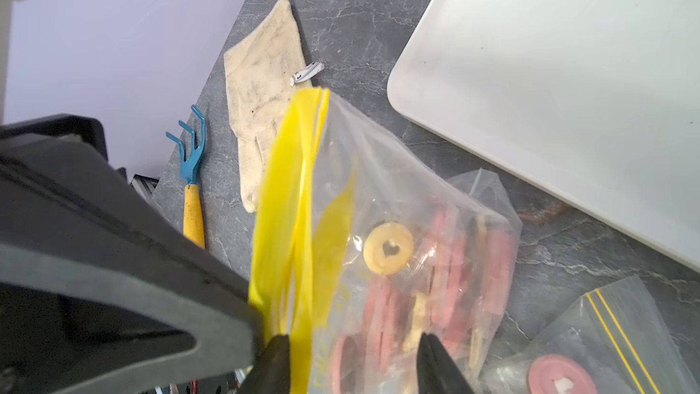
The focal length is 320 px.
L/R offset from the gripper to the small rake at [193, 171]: left by 23cm
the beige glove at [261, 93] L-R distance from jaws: left by 12cm
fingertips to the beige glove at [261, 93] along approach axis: 34cm
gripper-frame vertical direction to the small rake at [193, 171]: down
